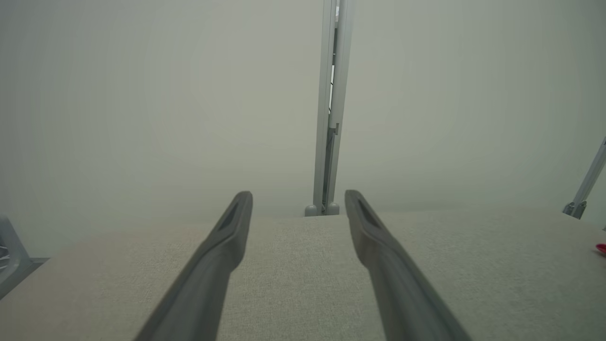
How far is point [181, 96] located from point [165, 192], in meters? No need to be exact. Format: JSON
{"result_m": 0.29}
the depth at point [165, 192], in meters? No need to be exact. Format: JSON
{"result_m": 0.69}
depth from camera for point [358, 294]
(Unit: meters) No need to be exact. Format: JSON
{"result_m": 0.28}
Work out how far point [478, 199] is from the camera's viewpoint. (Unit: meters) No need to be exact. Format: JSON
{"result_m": 0.82}
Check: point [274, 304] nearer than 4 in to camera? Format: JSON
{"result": false}
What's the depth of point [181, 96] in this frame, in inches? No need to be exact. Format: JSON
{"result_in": 23}
